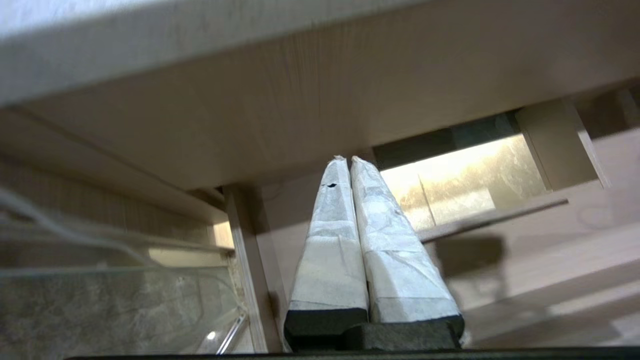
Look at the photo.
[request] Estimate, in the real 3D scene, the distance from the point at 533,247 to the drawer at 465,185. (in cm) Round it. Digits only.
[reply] 18
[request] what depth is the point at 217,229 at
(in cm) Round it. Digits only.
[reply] 68
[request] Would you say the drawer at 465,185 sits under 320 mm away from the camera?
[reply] Nope.
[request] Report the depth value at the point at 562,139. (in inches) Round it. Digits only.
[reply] 27
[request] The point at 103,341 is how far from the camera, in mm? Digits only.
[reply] 800
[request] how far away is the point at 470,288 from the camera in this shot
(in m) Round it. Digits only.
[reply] 0.63
